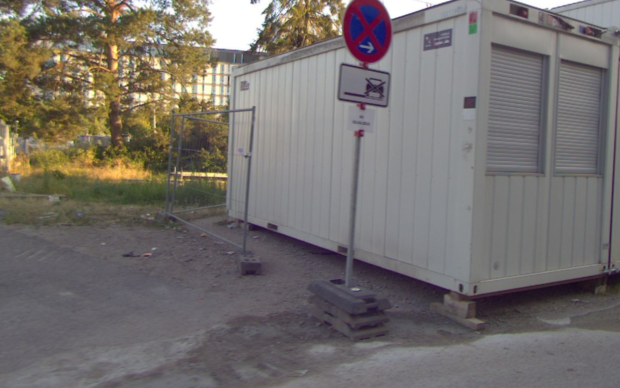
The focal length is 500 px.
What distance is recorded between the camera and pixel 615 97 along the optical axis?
19.7 feet

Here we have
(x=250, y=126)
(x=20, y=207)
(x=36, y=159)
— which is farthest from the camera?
(x=36, y=159)

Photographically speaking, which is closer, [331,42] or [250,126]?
[331,42]

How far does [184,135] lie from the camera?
25.9 metres

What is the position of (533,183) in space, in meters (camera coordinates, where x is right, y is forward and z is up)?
(2.36, 5.28, 0.11)

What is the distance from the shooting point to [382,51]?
4851 millimetres

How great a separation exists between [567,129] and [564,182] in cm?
57

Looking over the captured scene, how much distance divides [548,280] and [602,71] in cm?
249

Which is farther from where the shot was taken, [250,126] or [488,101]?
[250,126]

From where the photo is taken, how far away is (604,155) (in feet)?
19.8

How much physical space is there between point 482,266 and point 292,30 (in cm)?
283

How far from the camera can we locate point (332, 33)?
4259mm

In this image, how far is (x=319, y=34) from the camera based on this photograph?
4203 mm

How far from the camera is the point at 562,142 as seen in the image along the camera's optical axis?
5495 mm

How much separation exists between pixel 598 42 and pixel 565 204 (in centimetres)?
183

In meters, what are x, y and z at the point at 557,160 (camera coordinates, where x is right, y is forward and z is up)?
(2.74, 5.53, 0.36)

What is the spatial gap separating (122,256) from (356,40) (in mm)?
4050

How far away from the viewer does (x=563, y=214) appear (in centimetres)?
562

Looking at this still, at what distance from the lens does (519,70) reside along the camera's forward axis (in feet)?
16.4

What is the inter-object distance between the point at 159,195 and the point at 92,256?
536 centimetres

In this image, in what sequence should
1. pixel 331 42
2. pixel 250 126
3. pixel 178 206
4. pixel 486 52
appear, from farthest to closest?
pixel 178 206 → pixel 250 126 → pixel 486 52 → pixel 331 42

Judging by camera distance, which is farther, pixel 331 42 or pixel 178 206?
pixel 178 206

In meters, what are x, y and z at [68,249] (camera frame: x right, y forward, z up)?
(-3.30, 6.88, -0.73)
